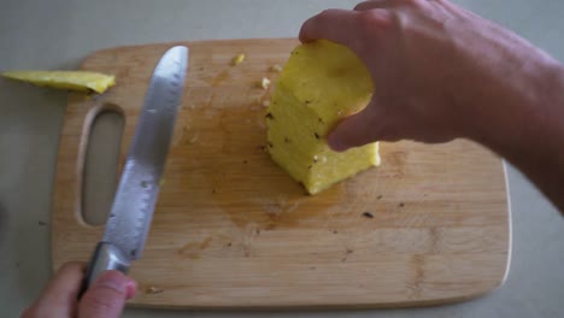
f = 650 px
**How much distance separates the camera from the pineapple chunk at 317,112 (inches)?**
19 inches

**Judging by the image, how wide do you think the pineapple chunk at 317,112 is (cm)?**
9 centimeters

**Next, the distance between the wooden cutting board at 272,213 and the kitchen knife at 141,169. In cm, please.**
12 centimeters

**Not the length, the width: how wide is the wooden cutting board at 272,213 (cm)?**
23 centimeters

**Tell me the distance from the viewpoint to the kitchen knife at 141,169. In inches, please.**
21 inches

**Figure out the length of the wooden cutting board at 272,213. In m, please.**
0.40 meters

